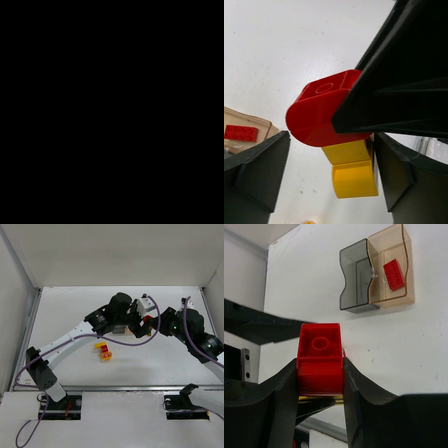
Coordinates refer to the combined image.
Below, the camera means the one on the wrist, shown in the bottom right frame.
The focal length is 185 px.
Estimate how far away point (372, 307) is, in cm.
43.3
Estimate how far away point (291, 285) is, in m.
0.70
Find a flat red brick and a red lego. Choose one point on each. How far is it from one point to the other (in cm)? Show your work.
Flat red brick: at (394, 274), depth ~ 40.7 cm
Red lego: at (319, 343), depth ~ 14.2 cm
Gap in the image plane ~ 21.2 cm
Depth gap = 40.7 - 14.2 = 26.5 cm
Total distance = sqrt(gap in the image plane**2 + depth gap**2) = sqrt(21.2**2 + 26.5**2) = 33.9 cm
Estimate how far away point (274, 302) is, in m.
0.77
